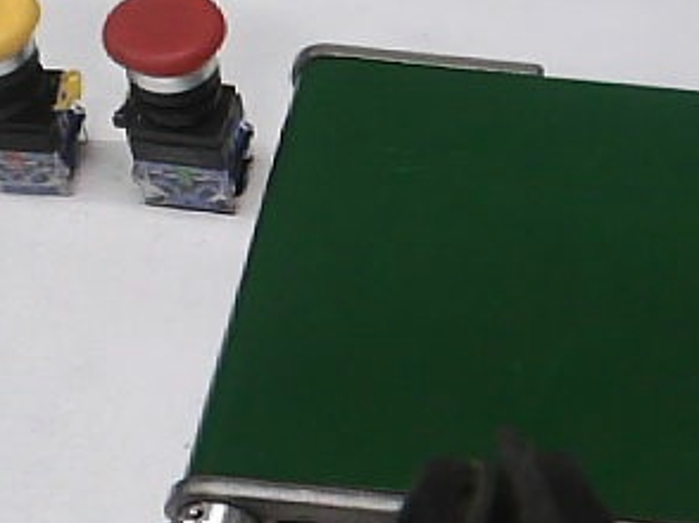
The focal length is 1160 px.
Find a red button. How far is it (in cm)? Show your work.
Pixel: (162, 32)
Edges: (103, 30), (224, 30)
Size in pixels = 224 - 103 = 121 px
Physical size ≈ 3.7 cm
Depth = focal length × physical size / size in pixels = 1160 × 3.7 / 121 = 35.5 cm
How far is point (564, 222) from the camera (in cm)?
33.8
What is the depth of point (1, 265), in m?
0.40
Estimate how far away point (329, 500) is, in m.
0.28
